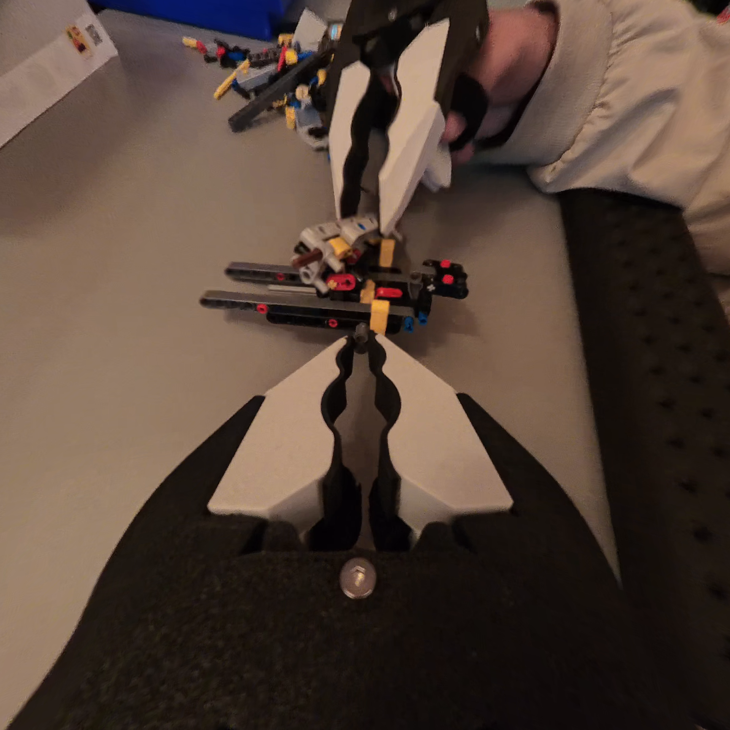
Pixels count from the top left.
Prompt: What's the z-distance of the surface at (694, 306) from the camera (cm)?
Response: 20.5cm.

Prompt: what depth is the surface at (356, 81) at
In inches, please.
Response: 7.0in.

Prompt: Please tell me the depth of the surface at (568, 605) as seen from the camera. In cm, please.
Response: 5.0cm.

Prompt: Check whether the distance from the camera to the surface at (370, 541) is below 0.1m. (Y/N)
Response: N.

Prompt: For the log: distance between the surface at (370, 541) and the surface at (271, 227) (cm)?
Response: 21.0cm.

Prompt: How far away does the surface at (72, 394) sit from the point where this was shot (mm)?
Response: 155mm.

